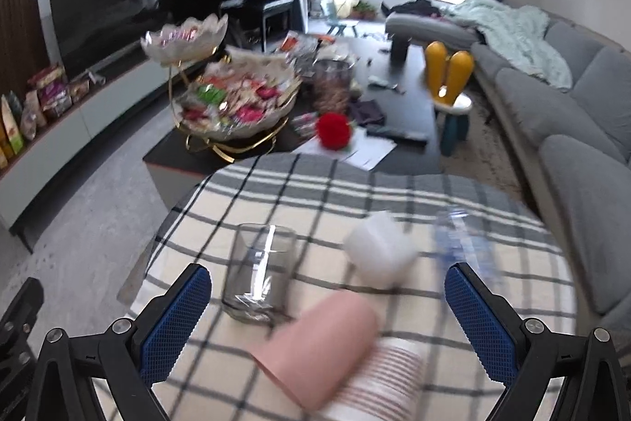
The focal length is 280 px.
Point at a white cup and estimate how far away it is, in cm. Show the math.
Position in the image: (378, 247)
Edges: (356, 267), (406, 235)
Apparent span = sqrt((406 - 356)^2 + (267 - 235)^2) = 59 px
Actual span: about 6.1 cm
Distance = focal length * actual span / apparent span = 280 * 6.1 / 59 = 28.9 cm
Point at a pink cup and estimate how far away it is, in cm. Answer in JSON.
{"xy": [309, 357], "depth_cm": 18.4}
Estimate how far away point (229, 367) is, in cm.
22.5
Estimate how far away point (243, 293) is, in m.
0.261
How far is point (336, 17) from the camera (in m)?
2.621
